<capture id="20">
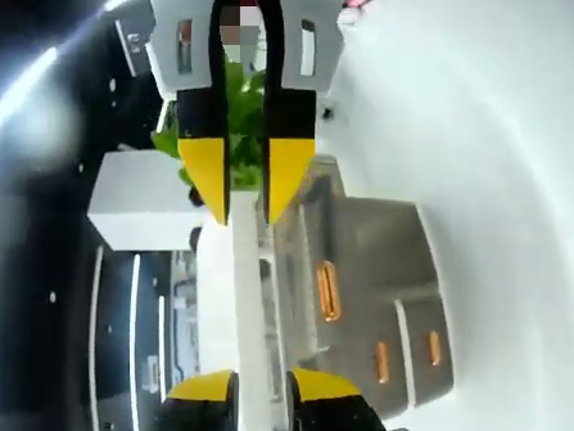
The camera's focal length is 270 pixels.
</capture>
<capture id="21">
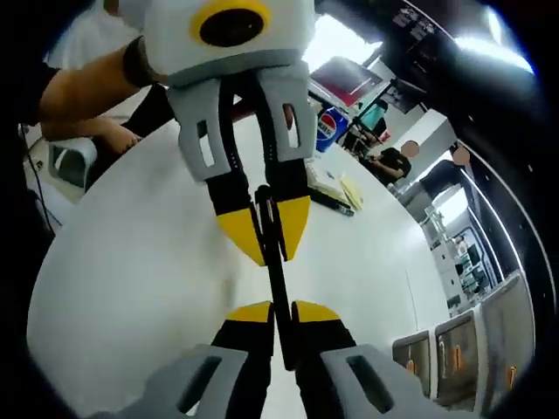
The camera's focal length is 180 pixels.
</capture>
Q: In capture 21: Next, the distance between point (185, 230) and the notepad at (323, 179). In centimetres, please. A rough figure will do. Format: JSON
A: {"answer_cm": 23}
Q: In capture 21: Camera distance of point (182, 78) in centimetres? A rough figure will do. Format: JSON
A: {"answer_cm": 7}
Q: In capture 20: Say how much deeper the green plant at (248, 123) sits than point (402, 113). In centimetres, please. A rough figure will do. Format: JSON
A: {"answer_cm": 12}
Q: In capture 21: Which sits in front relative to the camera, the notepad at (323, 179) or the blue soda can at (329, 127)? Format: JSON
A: {"answer": "notepad"}
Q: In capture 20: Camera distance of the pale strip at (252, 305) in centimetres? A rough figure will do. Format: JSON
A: {"answer_cm": 20}
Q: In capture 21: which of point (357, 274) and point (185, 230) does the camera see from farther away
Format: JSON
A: {"answer": "point (357, 274)"}
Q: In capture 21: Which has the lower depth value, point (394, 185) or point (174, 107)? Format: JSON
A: {"answer": "point (174, 107)"}
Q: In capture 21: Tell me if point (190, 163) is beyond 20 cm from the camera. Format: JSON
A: {"answer": false}
